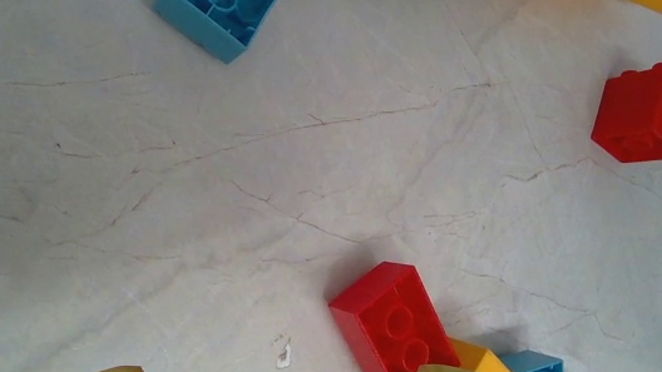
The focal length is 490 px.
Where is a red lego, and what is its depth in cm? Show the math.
Location: (641, 112)
Endpoints: (638, 72), (638, 160)
Span in the image = 160 − 72 = 88 px
Actual span ≈ 4.8 cm
Distance = focal length × actual span / span in the image = 490 × 4.8 / 88 = 26.7 cm
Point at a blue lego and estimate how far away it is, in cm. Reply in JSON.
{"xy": [541, 371], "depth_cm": 22.4}
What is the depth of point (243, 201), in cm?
18.2
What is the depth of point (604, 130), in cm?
26.5
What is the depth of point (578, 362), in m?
0.264
